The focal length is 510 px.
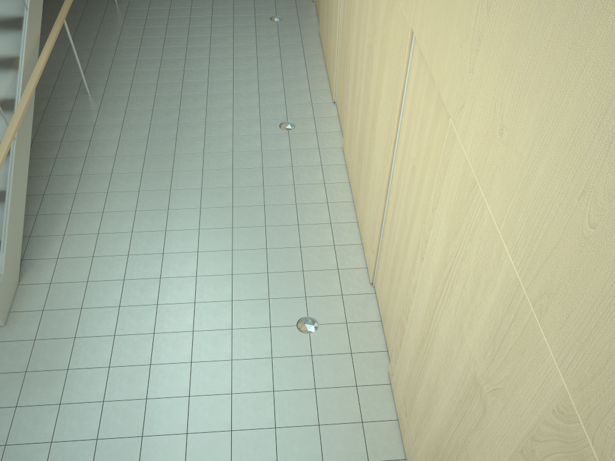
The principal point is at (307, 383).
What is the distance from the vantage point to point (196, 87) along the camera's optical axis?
21.3ft

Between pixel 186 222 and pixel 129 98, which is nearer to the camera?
pixel 186 222

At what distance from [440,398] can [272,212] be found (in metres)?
3.16

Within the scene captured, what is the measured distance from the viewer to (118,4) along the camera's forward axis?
7.87 meters

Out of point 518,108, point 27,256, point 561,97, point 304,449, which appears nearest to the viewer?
point 561,97

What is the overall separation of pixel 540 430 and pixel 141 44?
313 inches

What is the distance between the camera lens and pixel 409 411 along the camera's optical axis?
343cm

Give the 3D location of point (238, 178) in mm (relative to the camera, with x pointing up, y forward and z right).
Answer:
(2182, 5439, -733)

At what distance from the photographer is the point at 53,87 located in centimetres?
646

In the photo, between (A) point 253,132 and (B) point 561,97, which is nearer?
(B) point 561,97

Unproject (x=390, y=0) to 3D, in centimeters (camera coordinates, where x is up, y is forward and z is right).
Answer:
(248, 331, 54)

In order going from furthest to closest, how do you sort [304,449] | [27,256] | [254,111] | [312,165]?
1. [254,111]
2. [312,165]
3. [27,256]
4. [304,449]

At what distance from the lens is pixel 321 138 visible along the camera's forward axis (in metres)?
5.88

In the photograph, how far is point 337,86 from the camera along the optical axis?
6.12 metres

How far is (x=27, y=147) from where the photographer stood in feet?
16.0

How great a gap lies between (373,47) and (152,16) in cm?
554

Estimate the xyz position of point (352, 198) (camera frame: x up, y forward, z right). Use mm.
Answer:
(1909, 5270, 468)

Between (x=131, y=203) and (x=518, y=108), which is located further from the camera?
(x=131, y=203)

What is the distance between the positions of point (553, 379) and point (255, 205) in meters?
4.22

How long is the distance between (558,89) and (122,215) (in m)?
4.50

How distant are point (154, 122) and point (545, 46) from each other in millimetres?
5565

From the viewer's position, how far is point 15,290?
450 cm

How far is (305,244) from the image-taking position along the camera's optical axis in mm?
4877
